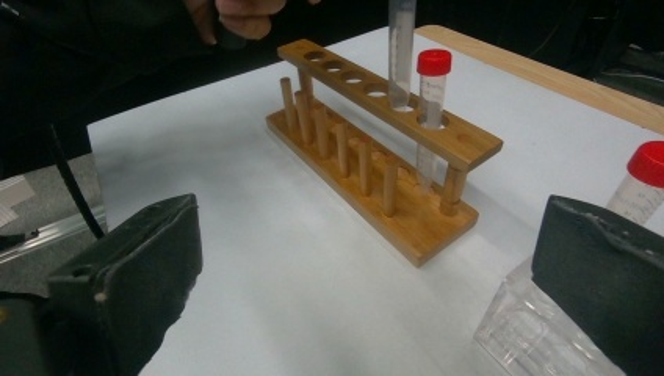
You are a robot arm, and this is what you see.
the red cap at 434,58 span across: 1.9 cm
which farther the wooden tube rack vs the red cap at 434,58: the wooden tube rack
